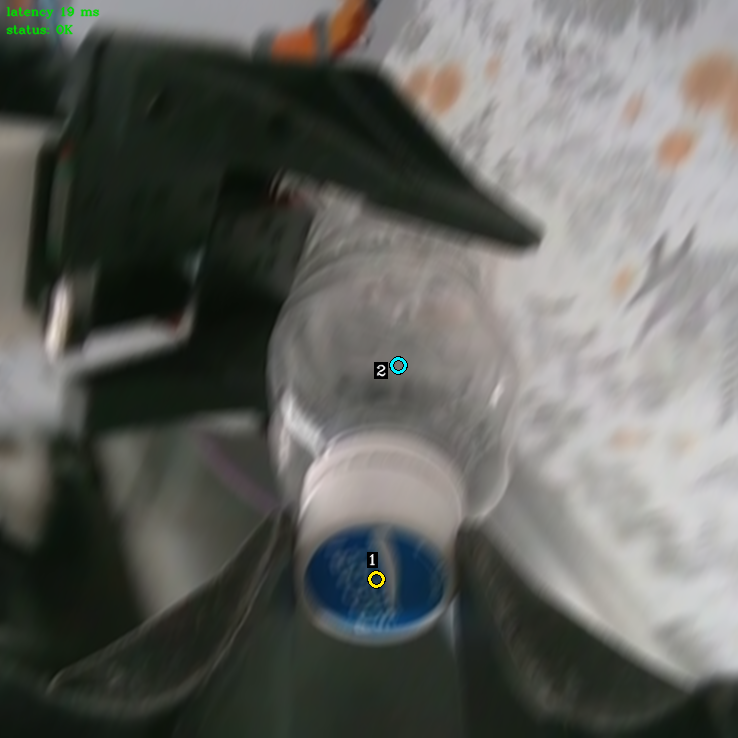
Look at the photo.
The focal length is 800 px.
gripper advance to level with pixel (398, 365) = 45 millimeters.
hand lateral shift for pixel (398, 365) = Right: 3 millimeters.
